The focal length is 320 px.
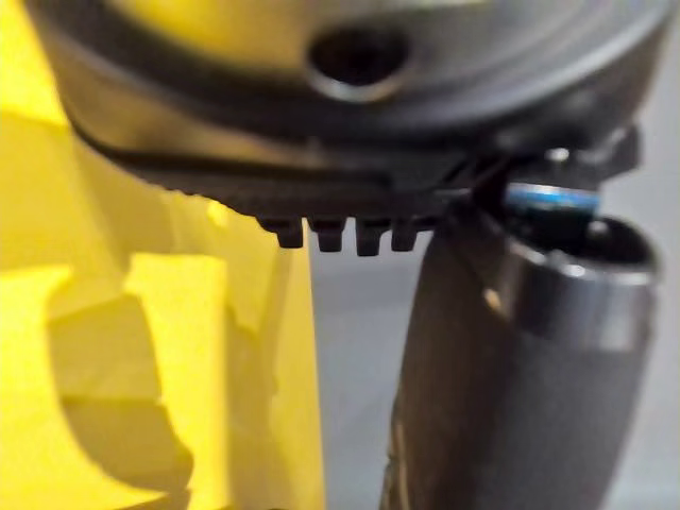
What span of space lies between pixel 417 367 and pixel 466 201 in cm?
3.5

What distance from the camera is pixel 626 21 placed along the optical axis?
0.040 meters

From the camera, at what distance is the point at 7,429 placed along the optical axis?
107 mm

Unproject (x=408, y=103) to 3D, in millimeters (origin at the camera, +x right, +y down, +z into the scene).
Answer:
(8, -25, 47)

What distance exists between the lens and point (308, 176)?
2.32 inches

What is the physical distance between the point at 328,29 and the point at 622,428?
75 millimetres

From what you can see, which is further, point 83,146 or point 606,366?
point 83,146

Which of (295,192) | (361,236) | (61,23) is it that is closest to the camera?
(61,23)

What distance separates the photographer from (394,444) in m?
0.080

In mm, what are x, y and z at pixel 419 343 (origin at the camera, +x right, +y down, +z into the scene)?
(14, 15, 67)

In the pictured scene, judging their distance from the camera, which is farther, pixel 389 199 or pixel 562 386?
pixel 389 199

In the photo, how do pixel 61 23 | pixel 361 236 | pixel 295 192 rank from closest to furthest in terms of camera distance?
pixel 61 23 → pixel 295 192 → pixel 361 236

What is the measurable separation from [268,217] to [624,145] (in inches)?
3.11

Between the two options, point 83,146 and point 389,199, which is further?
point 83,146

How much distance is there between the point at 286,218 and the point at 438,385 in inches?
2.43

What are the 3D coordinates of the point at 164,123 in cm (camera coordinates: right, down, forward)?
(-3.0, -2.4, 5.0)

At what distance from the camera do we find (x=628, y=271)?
0.142ft

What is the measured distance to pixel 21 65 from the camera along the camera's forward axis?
11.8 centimetres

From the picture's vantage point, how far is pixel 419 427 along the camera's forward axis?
6.7 cm

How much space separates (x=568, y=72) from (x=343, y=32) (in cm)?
3.2

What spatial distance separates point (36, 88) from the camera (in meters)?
0.123

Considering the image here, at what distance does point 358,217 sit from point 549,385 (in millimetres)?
59

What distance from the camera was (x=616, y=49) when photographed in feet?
0.140
